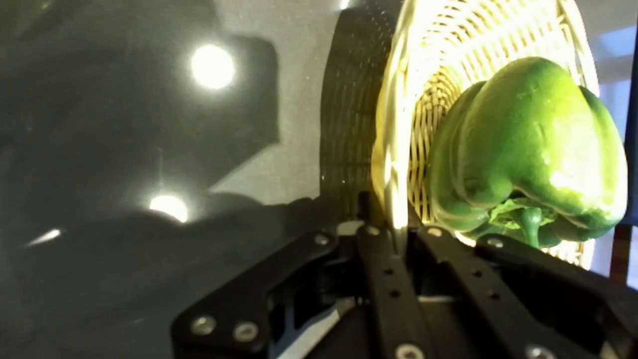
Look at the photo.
how far apart the green pepper at (523, 139) and the spot at (310, 165)
Measure in m. Just the number. 0.091
Depth comparison between the green pepper at (523, 139) and the spot at (452, 340): which is farther? green pepper at (523, 139)
Tell me which of the spot at (310, 165) and the spot at (190, 166) sits nearer to the lens. spot at (190, 166)
